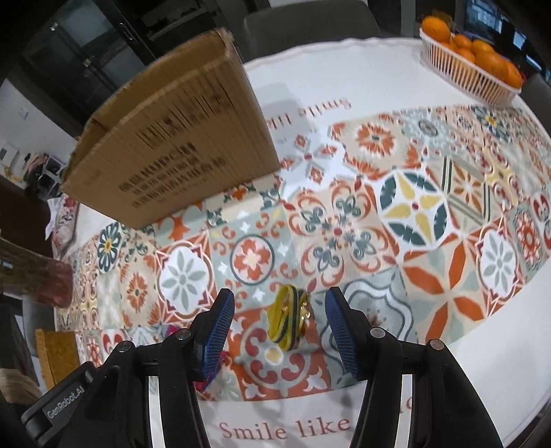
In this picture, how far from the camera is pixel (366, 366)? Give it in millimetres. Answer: 62 mm
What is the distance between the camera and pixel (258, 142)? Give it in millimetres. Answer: 188 mm
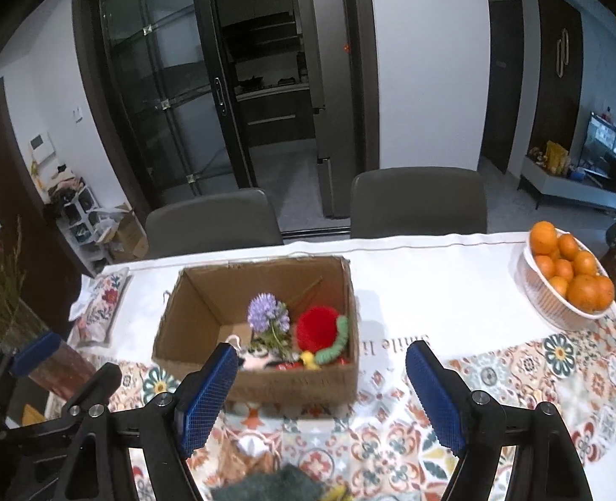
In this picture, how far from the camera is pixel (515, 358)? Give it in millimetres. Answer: 306 mm
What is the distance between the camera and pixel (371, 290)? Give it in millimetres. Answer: 461 mm
